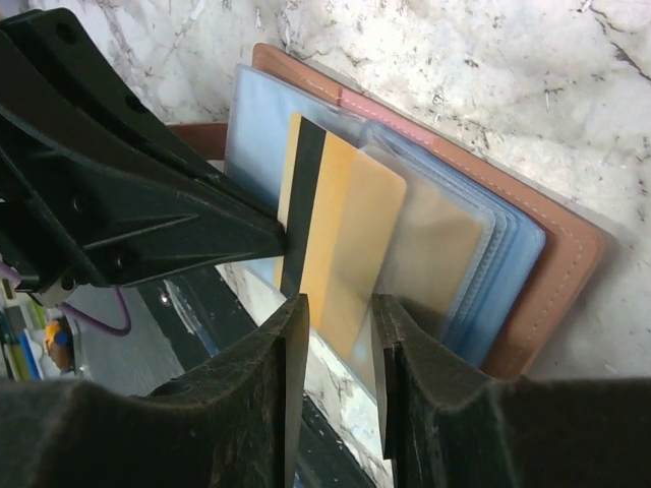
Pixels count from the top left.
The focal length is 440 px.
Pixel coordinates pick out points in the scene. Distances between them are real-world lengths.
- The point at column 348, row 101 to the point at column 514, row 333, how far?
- 96 mm.
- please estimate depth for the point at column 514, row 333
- 118 mm.
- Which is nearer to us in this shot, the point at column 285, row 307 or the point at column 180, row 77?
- The point at column 285, row 307.
